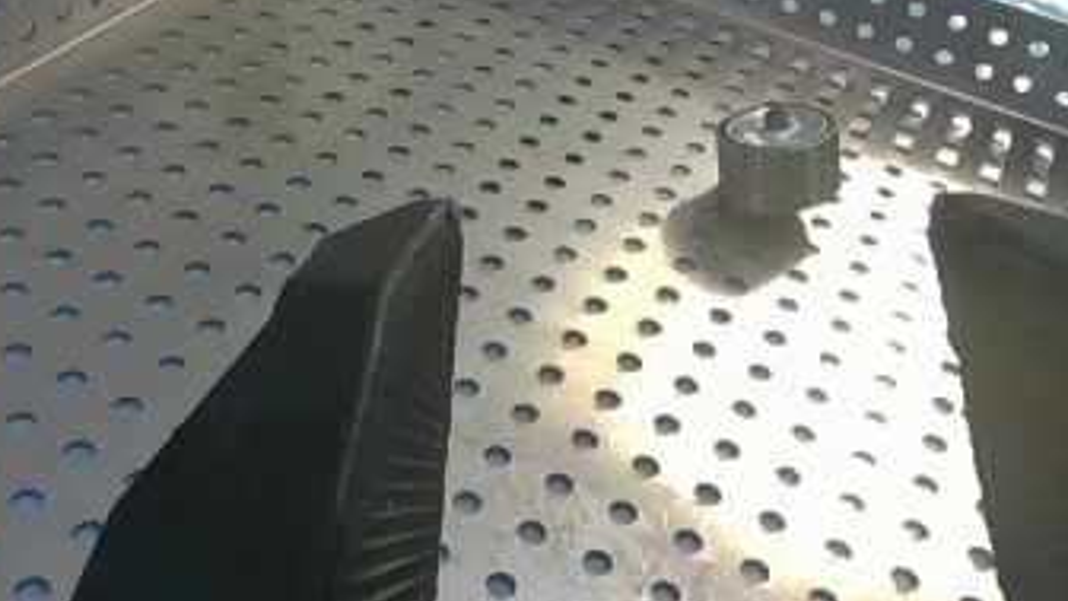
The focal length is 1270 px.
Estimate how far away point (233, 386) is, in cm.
7.6
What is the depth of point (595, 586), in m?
0.25
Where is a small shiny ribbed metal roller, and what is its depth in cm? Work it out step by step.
Location: (780, 147)
Edge pixels: (719, 158), (837, 158)
Apparent size = 837 - 719 = 118 px
Physical size ~ 3.4 cm
Depth = focal length * physical size / apparent size = 1270 * 3.4 / 118 = 36.6 cm
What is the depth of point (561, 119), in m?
0.39
